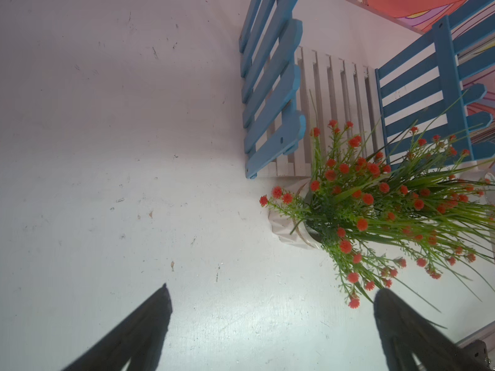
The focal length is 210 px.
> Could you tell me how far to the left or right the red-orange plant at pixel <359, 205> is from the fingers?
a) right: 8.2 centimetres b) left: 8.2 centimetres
a
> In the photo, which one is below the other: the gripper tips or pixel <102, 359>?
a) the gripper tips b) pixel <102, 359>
b
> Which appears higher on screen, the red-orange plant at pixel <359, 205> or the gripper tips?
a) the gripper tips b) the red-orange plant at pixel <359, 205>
b
